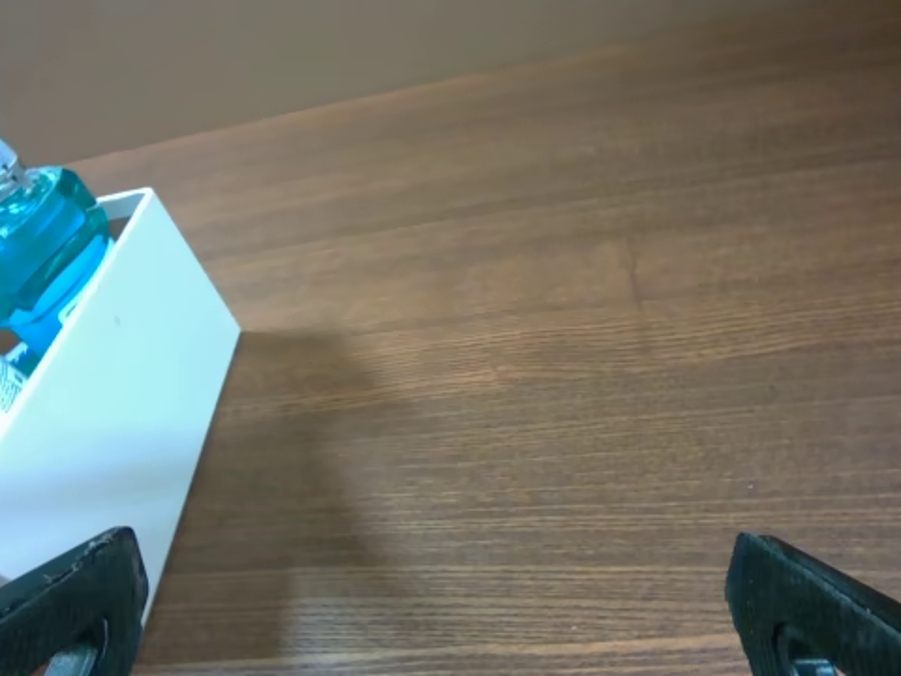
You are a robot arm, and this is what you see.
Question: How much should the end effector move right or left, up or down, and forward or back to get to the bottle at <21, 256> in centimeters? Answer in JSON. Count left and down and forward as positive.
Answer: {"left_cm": 16.5, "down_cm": -0.3, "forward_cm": 14.9}

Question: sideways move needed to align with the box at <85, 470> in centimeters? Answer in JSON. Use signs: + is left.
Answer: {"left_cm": 13.9}

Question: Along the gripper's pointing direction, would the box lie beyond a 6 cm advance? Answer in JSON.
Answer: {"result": true}

